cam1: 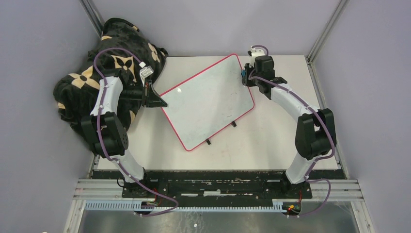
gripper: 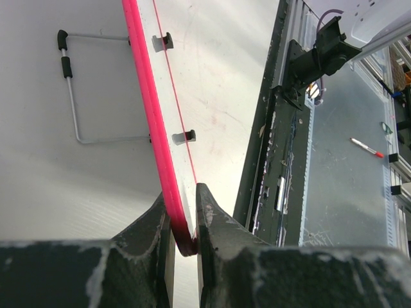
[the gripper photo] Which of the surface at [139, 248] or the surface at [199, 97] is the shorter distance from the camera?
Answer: the surface at [139, 248]
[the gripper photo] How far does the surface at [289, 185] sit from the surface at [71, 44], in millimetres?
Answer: 446 mm
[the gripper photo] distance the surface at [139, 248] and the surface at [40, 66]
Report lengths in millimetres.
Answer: 341 mm
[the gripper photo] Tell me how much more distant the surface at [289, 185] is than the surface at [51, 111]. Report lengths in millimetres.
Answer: 235 mm
